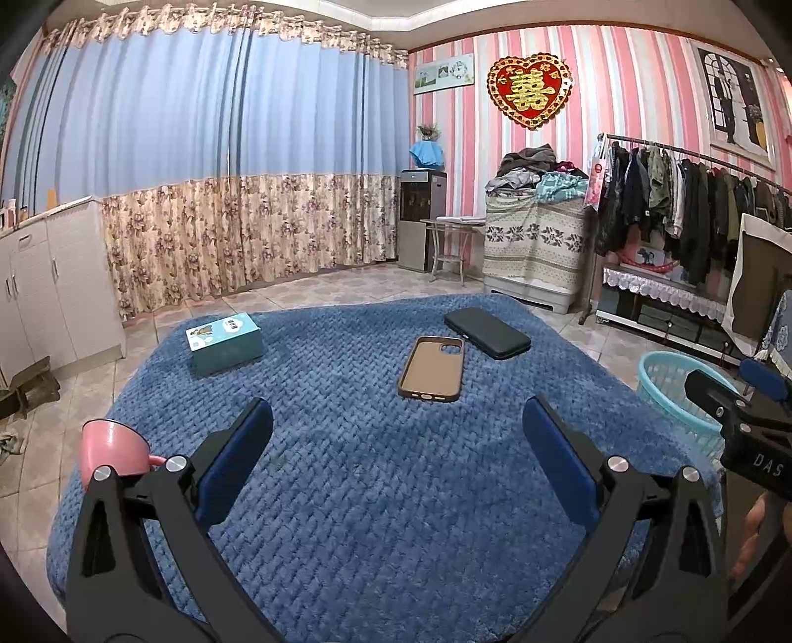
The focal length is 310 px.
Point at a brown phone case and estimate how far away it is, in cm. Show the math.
Pixel: (433, 371)
Opposite edges: (405, 366), (462, 371)
Span in pixels = √((462 - 405)² + (371 - 366)²) = 57 px
Real span ≈ 7.7 cm
Depth = focal length · real span / span in pixels = 310 · 7.7 / 57 = 41.9 cm
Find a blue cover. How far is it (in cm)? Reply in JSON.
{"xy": [386, 516], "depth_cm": 20.6}
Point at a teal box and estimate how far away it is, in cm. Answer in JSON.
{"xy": [226, 342], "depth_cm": 38.4}
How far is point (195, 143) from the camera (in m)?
1.650
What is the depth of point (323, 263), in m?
2.846
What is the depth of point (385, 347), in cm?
46.9
